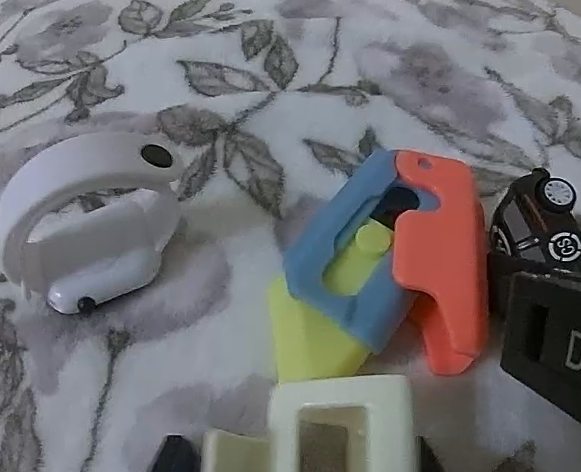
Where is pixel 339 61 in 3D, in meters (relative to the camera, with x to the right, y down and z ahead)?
(0.023, -0.086, 0.216)

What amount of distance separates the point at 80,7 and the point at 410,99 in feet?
0.70

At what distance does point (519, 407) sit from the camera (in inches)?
4.97

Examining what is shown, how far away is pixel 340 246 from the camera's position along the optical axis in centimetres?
13.6

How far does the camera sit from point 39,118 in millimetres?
192

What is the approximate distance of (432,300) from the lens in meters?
0.13

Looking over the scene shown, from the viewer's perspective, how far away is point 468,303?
0.12 metres

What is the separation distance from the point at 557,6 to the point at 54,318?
0.39 meters

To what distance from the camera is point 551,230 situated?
0.429 ft

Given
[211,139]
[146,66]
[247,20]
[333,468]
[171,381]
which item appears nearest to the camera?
[333,468]

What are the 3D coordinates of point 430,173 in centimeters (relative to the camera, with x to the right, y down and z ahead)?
(4.6, -2.2, 14.9)

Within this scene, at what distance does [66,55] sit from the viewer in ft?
0.73

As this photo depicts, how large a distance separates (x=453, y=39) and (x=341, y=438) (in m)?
0.23

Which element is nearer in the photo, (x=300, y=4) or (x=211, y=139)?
(x=211, y=139)

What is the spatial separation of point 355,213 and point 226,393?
0.216ft

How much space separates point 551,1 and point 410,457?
0.37 m

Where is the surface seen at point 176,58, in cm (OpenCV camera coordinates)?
(-5.5, -9.0, 21.5)

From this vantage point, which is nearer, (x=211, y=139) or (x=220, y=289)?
(x=220, y=289)

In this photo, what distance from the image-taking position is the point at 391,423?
0.10 m

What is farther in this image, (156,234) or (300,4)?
(300,4)

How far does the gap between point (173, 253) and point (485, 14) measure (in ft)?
0.83

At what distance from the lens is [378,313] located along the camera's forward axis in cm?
12.4

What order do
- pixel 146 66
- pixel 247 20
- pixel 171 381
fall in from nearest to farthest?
1. pixel 171 381
2. pixel 146 66
3. pixel 247 20
